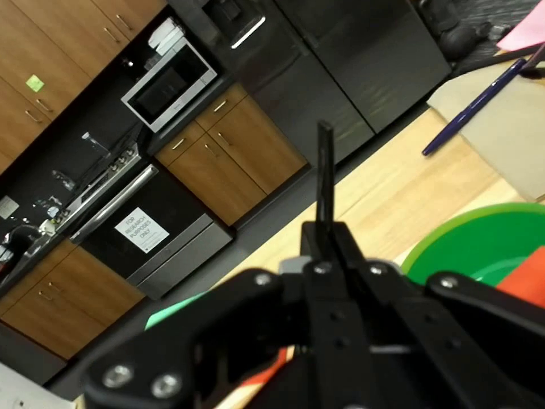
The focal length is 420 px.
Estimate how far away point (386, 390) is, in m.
0.080
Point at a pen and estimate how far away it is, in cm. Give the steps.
Position in the image: (462, 118)
Edges: (424, 155), (524, 59)
Span in pixels = √((524 − 424)² + (155 − 59)²) = 139 px
Real span ≈ 14.0 cm
Depth = focal length × real span / span in pixels = 420 × 14.0 / 139 = 42.3 cm
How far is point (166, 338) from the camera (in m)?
0.093
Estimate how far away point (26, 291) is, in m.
3.002
